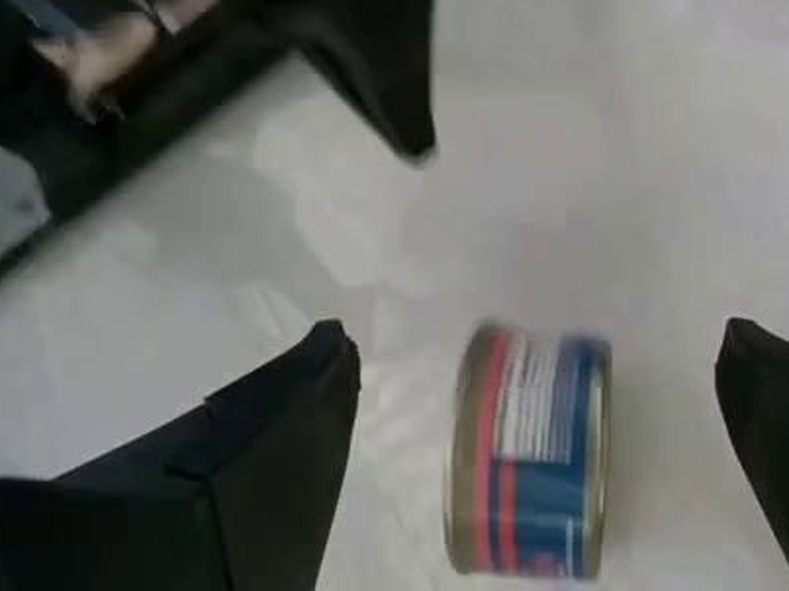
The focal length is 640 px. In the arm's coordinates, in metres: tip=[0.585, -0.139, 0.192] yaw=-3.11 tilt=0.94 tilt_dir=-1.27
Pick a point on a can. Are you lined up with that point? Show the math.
Can: at (525, 470)
Spot straight below the gripper: (651, 499)
Error right in the image ≈ -0.024 m
Error up in the image ≈ -0.002 m
Image right, in the arm's axes = (cos(yaw), sin(yaw)) = (cos(-3.11), sin(-3.11)) = (-1.000, -0.032)
Image up, in the arm's axes = (-sin(yaw), cos(yaw)) = (0.032, -1.000)
Move = error right × image right + error up × image up = -0.024 × (-1.000, -0.032) + (-0.002) × (0.032, -1.000) = (0.024, 0.003) m
New position = tip + move = (0.585, -0.139) + (0.024, 0.003) = (0.609, -0.136) m
Distance to move = √(0.024² + 0.003²) = 0.024 m
Lined up (within 0.02 m)? 0.024 ≥ 0.02, so no
